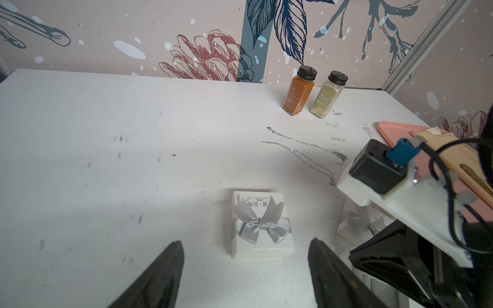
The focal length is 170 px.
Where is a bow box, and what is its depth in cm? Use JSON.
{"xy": [261, 228], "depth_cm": 21.3}
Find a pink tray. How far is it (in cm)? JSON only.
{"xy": [392, 131], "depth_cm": 49.6}
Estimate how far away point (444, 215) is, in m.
0.13
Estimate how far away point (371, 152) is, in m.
0.14
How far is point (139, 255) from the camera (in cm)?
20.7
